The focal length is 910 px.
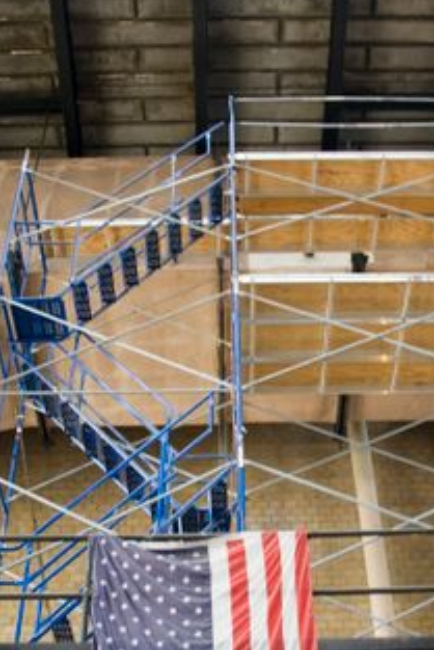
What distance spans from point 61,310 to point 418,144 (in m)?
8.18

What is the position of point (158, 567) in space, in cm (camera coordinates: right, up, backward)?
(-46, -194, -714)

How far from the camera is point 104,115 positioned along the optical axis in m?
17.4

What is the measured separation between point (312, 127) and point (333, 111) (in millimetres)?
1108

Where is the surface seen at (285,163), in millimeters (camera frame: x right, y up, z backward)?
(1070, 2495, -14560)

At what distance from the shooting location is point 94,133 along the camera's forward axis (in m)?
17.5

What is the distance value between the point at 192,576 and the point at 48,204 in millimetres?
9743

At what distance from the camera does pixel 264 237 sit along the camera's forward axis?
14.5m

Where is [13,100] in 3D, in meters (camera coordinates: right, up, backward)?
(-3.69, 4.03, -17.10)

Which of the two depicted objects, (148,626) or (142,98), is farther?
(142,98)

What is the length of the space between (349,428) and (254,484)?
206cm

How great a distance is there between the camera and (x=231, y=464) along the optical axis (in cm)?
943

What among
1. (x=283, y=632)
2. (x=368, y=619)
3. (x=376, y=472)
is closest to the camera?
(x=283, y=632)

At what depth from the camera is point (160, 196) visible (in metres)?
15.7

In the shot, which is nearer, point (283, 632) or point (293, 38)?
point (283, 632)

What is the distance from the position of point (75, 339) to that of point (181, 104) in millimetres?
6114

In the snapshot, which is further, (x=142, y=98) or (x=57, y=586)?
(x=142, y=98)

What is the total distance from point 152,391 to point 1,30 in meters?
7.76

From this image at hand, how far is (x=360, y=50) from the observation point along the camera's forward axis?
16944 millimetres

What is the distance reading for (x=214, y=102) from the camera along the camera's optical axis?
17377 mm

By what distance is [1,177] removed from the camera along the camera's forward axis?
15745 mm

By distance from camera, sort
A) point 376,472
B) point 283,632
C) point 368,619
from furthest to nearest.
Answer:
point 376,472 > point 368,619 > point 283,632

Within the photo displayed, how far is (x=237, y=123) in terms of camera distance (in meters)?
16.4
